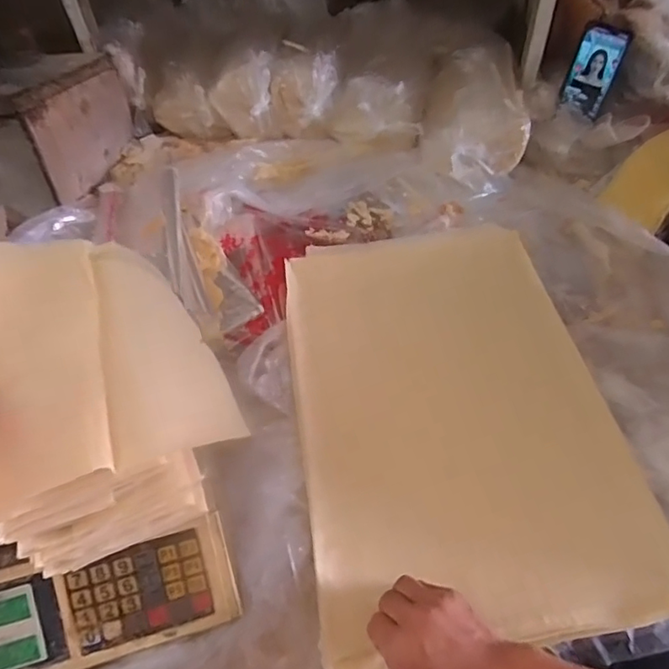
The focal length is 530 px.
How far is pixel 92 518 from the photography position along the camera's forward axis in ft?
1.236

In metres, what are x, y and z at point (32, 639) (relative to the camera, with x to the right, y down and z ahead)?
(-0.242, 0.246, 0.447)

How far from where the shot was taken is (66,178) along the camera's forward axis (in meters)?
0.788

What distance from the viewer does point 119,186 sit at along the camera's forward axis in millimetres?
853

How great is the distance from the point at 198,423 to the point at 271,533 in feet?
0.580

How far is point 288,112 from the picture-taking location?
907 millimetres

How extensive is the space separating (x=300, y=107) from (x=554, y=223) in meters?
0.465

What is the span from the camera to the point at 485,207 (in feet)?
2.677

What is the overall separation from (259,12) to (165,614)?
105.1 cm

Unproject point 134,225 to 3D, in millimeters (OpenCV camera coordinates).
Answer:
(-292, -161, 790)

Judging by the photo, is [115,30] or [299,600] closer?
[299,600]

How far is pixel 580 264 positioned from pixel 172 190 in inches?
24.45

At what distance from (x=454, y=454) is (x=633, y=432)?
0.200 meters

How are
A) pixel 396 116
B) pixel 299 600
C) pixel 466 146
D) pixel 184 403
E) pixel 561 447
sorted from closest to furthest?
pixel 184 403
pixel 299 600
pixel 561 447
pixel 466 146
pixel 396 116

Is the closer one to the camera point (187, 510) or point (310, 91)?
point (187, 510)

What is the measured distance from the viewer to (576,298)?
70.2 centimetres

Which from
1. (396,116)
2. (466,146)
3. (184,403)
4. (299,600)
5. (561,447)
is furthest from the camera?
(396,116)

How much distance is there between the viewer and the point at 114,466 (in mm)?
362

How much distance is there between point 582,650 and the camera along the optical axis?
478 millimetres

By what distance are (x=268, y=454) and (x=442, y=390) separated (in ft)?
0.798

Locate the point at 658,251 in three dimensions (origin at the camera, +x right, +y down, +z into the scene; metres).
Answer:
(0.404, -0.104, 0.626)

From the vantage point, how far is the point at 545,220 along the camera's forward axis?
770 mm

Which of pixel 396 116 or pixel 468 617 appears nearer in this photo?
pixel 468 617
